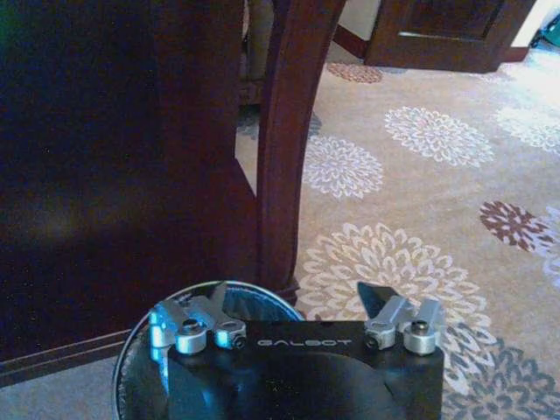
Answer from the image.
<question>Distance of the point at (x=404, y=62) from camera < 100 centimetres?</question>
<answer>no</answer>
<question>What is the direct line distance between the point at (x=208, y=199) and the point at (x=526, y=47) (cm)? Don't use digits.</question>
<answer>two hundred forty-nine centimetres</answer>
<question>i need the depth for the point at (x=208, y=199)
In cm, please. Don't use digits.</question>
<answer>eighty-three centimetres</answer>
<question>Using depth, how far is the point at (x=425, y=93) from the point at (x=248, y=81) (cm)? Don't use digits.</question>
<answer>one hundred one centimetres</answer>
